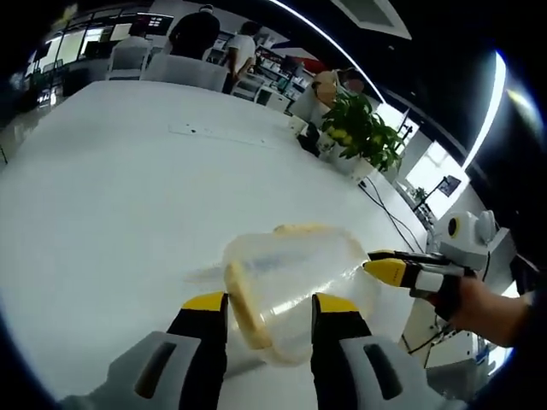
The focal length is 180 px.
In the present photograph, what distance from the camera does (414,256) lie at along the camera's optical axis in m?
0.182

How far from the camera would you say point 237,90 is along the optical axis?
101.03 inches

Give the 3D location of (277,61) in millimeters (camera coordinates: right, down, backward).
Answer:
(165, -3832, -3431)

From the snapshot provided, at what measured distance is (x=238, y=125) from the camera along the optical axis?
1.676 feet

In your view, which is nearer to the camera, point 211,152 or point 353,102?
point 211,152

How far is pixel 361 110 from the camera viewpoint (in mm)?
543

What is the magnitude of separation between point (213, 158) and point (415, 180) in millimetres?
5345

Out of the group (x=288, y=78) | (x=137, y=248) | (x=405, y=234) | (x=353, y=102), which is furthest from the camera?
(x=288, y=78)

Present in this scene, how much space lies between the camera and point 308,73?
12.733 feet

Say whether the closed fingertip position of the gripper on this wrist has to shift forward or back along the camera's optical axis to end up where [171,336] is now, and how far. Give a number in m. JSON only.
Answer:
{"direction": "back", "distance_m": 0.071}

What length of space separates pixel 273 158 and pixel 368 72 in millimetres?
6009

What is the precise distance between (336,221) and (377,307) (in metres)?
0.204

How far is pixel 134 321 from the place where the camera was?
10.0 cm

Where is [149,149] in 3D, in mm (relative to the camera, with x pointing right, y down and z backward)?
(-215, -110, -253)

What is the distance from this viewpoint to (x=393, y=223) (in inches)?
25.66

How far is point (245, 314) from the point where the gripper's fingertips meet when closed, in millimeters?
30

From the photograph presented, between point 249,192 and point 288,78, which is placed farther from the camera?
point 288,78

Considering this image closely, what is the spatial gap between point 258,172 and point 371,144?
483 mm

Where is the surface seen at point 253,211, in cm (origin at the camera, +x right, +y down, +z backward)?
(-2.7, 0.0, -27.5)

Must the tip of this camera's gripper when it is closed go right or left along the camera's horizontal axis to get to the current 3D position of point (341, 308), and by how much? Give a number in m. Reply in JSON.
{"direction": "right", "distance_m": 0.041}

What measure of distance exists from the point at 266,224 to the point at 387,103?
6480 millimetres

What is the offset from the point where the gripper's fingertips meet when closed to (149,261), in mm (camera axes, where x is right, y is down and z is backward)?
(-119, 0, -22)

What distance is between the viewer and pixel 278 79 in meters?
3.656

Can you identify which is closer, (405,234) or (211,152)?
(211,152)

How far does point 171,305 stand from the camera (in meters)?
0.131

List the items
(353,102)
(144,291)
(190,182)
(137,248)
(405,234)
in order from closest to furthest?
(144,291) < (137,248) < (190,182) < (353,102) < (405,234)

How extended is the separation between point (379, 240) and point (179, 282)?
500mm
